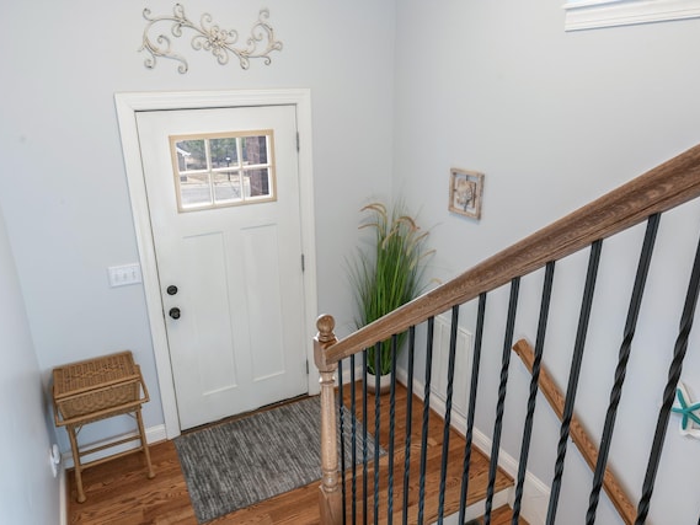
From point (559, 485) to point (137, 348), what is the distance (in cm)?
261

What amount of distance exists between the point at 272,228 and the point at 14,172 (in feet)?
4.63

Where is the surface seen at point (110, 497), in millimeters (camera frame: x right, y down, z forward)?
(-1327, 1299, 2800)

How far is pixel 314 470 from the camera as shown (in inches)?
118

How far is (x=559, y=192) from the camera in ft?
7.67

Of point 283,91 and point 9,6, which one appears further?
point 283,91

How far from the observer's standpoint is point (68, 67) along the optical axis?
8.10 feet

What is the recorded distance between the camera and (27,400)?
7.15 feet

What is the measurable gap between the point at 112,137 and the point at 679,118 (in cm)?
254

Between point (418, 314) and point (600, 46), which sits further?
point (600, 46)

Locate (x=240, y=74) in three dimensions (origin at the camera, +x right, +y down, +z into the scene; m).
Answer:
(-0.62, -1.06, 2.87)

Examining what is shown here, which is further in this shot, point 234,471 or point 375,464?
point 234,471

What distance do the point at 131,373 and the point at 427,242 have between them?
1.92 metres

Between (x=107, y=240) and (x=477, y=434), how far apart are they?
2.44 metres

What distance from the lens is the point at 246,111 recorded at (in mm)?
2963

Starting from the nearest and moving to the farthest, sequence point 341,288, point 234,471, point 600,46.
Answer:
point 600,46, point 234,471, point 341,288

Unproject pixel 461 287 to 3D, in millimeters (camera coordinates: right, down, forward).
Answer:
(238, 52, 1098)

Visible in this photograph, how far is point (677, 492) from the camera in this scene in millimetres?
2056

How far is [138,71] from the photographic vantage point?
2.62 metres

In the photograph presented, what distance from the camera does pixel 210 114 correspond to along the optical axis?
2879 millimetres

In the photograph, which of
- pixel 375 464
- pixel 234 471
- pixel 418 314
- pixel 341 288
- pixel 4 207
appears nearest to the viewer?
pixel 418 314

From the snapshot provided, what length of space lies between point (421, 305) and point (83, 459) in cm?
268

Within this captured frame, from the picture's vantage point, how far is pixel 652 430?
2.09m
